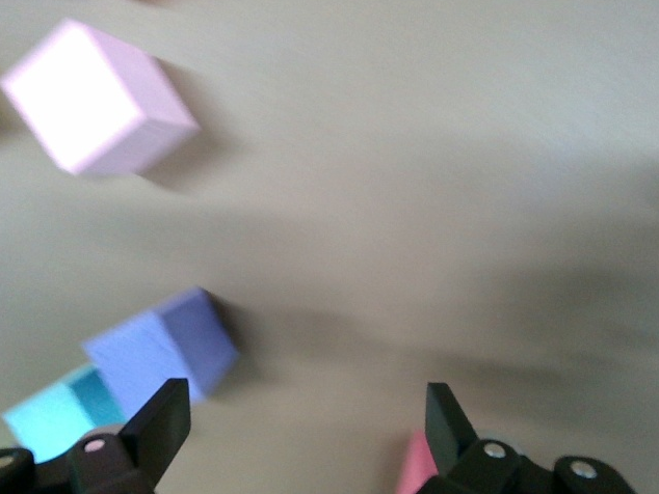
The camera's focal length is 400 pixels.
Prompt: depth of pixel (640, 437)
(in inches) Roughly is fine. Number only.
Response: 11

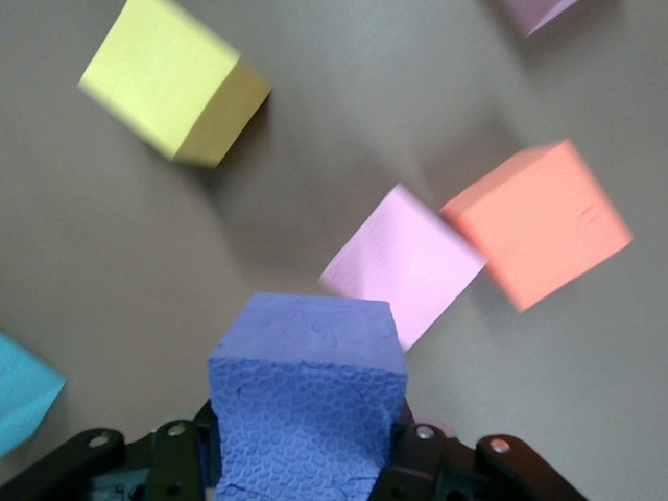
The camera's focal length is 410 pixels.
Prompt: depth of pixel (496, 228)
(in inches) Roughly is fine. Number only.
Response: 8

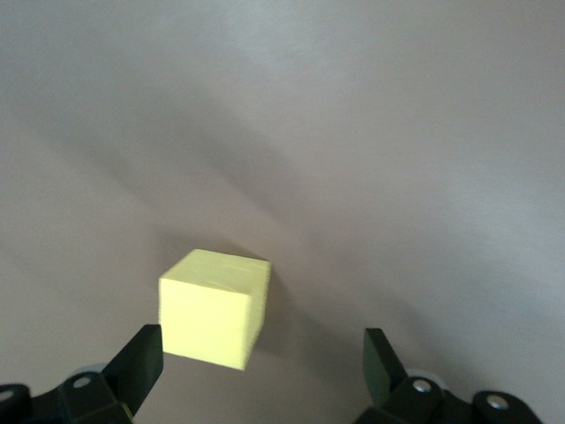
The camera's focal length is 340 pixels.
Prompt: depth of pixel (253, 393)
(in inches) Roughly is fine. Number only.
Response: 13

